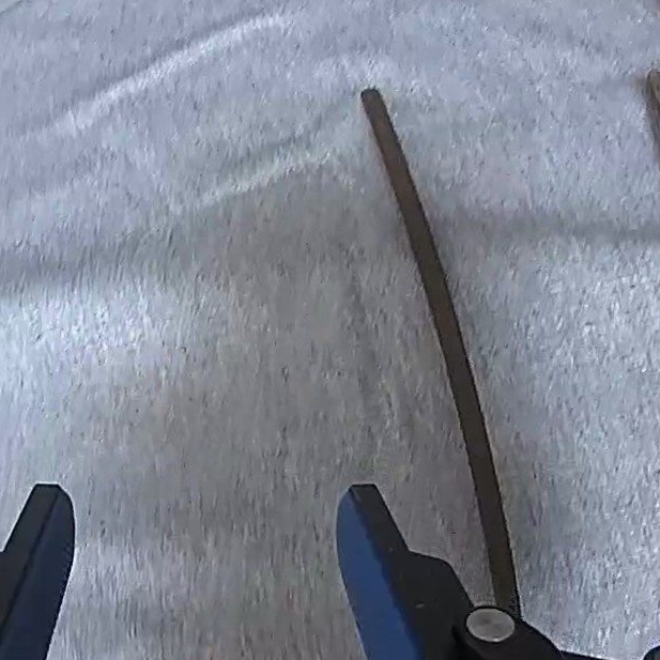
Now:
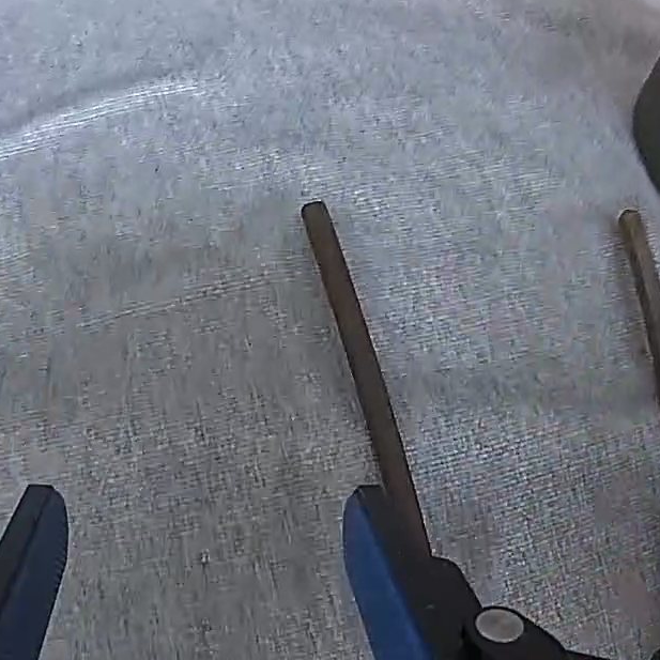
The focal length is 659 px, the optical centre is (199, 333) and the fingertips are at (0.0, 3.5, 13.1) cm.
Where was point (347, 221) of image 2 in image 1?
[405, 106]
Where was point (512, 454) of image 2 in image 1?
[547, 276]
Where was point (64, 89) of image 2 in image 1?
[180, 35]
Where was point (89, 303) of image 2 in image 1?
[202, 188]
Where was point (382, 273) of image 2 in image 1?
[434, 143]
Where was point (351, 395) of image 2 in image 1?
[403, 235]
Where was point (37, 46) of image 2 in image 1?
[158, 7]
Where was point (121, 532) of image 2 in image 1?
[222, 353]
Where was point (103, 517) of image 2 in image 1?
[208, 341]
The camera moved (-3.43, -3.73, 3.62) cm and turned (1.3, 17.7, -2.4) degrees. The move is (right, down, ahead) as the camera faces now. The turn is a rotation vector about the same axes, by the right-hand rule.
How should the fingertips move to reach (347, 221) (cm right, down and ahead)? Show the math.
Match in image 1: (405, 106)
Lens distortion: too large to triangulate
Depth ≈ 17.5 cm
Right of the camera = (x - centre x) · depth / focal length = (347 - 199) · 17.5 / 659 = 3.9 cm
Down from the camera = (y - centre y) · depth / focal length = (221 - 333) · 17.5 / 659 = -3.0 cm
Offset = (right, down, depth) - fingertips = (3.9, -3.0, 17.5) - (0.0, 3.5, 13.1) = (3.9, -6.5, 4.4) cm
Would closing now pinch that exact spot? no
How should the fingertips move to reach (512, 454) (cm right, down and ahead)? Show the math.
Match in image 1: (547, 276)
Lens distortion: significant, but it mostly cancels in the depth
Corrected for the turn = (547, 276) rotated by (-1.3, -17.7, 2.4) degrees = (318, 305)
Shift in x = 318 - 512 = -194 px
Pixels from centre = 318 - 199 = 119 px
Depth = (focal length · move right - pixels from centre · move ahead) / shift = (659 · (-3.43) - 119 · 3.62) / (-194) = (-2260.37 - 430.78) / (-194) = -2691.15 / (-194) = 13.9 cm
Right of the camera ≈ 7.3 cm
Down from the camera ≈ 2.8 cm
Offset = (right, down, depth) - fingertips = (7.3, 2.8, 13.9) - (0.0, 3.5, 13.1) = (7.3, -0.7, 0.8) cm
Would closing now pinch that exact spot? no
